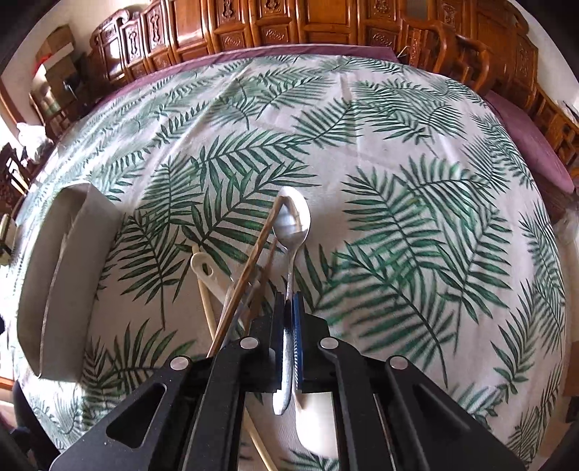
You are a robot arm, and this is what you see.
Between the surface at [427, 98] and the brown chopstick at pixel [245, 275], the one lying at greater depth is the surface at [427, 98].
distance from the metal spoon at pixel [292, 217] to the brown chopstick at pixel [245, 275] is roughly 52 mm
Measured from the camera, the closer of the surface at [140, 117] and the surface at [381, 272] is the surface at [381, 272].
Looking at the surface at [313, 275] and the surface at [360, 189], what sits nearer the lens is the surface at [313, 275].
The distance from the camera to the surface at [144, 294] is 151 mm.
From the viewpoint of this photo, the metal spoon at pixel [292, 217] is 158 mm away.
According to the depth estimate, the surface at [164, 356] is 130 mm from the camera.
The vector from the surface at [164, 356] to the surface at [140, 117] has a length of 407 mm.
